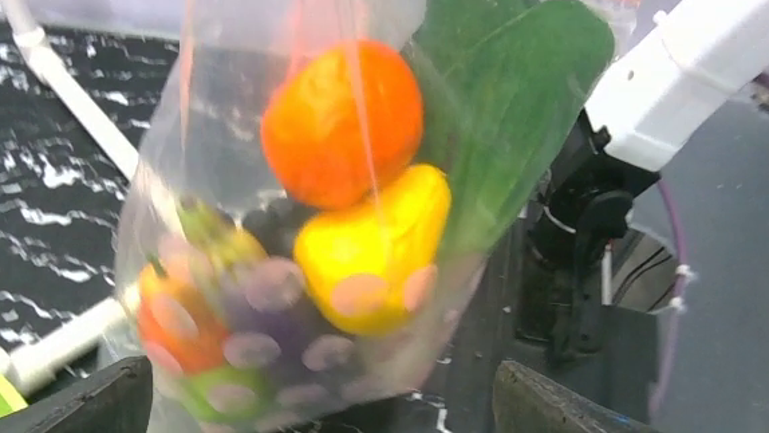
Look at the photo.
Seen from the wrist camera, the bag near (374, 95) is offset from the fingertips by 0.021 meters right.
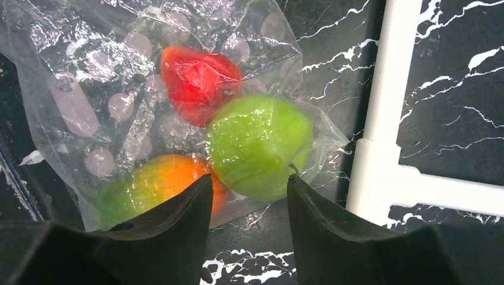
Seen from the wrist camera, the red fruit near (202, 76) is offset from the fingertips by 0.032 meters left.
